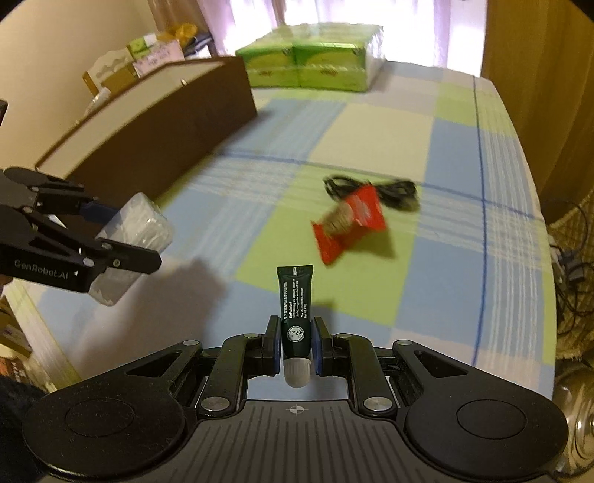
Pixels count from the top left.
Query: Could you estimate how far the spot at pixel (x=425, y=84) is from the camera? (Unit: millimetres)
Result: About 427 millimetres.
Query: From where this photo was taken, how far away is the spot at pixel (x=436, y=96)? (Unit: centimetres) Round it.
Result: About 40 centimetres.
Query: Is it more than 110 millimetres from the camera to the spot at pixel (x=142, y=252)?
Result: Yes.
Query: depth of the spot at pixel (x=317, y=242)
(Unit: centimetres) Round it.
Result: About 26 centimetres.
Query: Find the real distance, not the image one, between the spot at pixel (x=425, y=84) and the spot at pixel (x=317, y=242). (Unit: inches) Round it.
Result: About 17 inches.
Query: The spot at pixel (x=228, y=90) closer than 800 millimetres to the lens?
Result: Yes.
